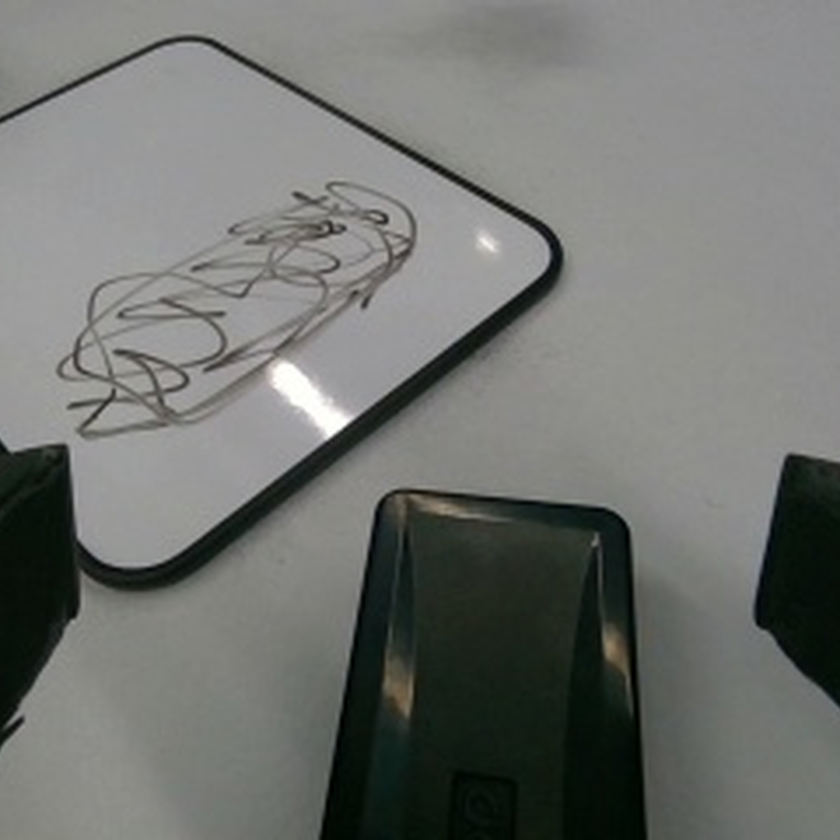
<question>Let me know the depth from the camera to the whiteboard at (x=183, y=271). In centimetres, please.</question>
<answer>Estimated at 22.9 cm.</answer>
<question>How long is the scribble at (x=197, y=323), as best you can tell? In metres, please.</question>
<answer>I'd say 0.108 m.</answer>
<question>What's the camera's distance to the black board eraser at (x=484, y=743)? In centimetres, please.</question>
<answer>The black board eraser at (x=484, y=743) sits about 12.3 cm away.</answer>
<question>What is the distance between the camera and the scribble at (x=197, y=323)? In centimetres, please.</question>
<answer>Looks like 21.6 cm.</answer>
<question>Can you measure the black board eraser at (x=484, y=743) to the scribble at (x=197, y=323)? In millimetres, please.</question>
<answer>Approximately 138 mm.</answer>
